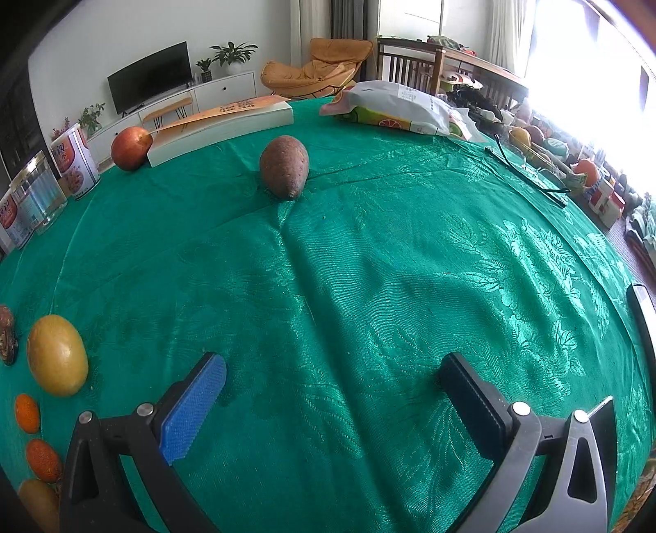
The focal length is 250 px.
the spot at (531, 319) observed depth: 12.2 cm
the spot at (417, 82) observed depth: 135.7 cm
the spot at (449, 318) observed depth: 12.6 cm
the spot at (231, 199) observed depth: 19.0 cm
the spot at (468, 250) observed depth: 15.5 cm
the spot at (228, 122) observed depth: 26.0 cm
